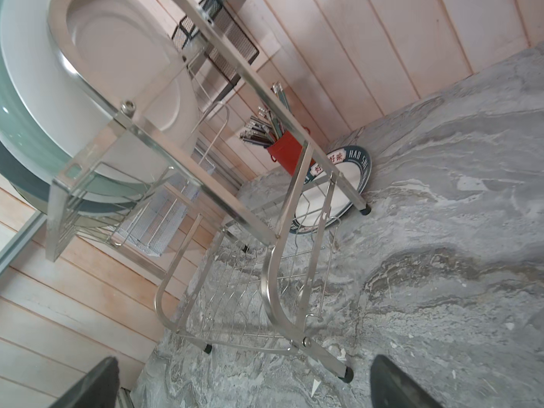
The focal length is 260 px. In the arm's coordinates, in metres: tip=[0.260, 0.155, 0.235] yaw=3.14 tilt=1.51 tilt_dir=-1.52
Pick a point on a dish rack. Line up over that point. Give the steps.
Dish rack: pixel (249, 294)
Where the gripper would land: below the image
Error right in the image ≈ -0.203 m
Error up in the image ≈ 0.326 m
Image right, in the arm's axes = (cos(yaw), sin(yaw)) = (cos(3.14), sin(3.14)) = (-1.000, 0.002)
Image up, in the arm's axes = (-sin(yaw), cos(yaw)) = (-0.002, -1.000)
Move = error right * image right + error up * image up = -0.203 * (-1.000, 0.002) + 0.326 * (-0.002, -1.000) = (0.202, -0.326) m
Goal = tip + move = (0.260, 0.155) + (0.202, -0.326) = (0.462, -0.171) m
Distance to move = sqrt(0.202^2 + (-0.326)^2) = 0.384 m
Lined up before moving (within 0.02 m)? 0.384 >= 0.02, so no
